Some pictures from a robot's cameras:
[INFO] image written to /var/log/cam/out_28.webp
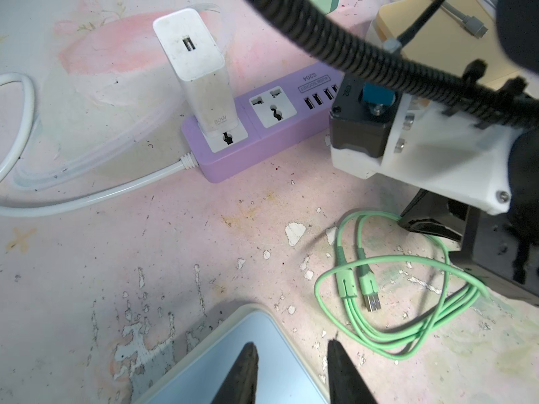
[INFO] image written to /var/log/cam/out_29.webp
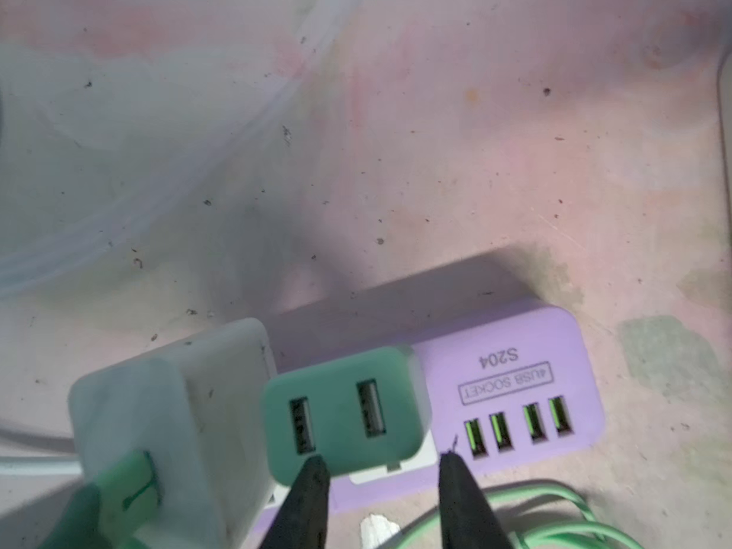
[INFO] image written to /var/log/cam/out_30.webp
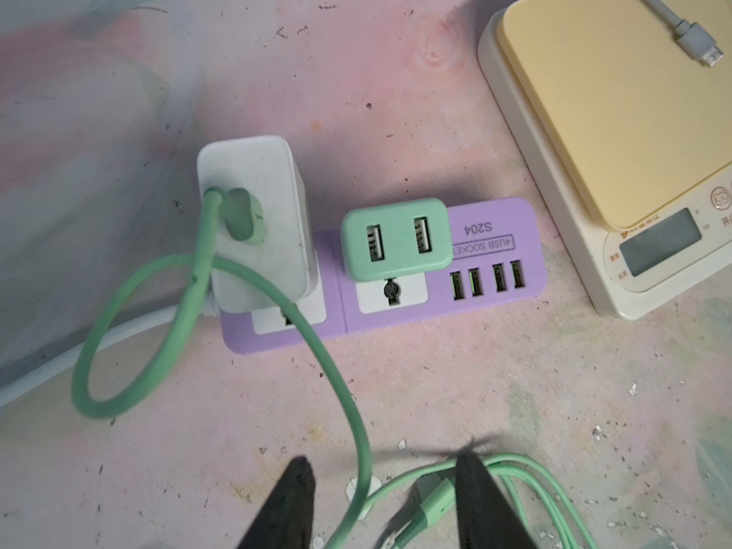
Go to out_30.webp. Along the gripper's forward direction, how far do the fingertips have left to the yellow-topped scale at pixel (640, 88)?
15.4cm.

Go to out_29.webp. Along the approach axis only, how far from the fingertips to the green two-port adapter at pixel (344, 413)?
1.2cm more.

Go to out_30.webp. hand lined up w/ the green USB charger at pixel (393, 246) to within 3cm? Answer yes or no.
yes

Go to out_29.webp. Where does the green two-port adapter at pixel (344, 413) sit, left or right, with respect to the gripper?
The green two-port adapter at pixel (344, 413)? left.

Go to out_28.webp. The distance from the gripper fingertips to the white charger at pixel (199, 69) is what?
About 16.0cm.

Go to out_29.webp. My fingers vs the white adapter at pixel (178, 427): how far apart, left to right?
4.9cm left, more or less.

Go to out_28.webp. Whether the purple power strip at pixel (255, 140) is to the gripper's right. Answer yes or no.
no

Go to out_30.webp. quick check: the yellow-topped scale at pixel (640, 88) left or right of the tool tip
The answer is right.

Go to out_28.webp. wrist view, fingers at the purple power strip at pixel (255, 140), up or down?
Looks like up.

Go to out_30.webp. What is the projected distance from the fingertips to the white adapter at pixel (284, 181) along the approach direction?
Approx. 6.3cm.

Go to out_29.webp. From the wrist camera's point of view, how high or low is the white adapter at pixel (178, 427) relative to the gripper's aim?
About 0.7cm up.

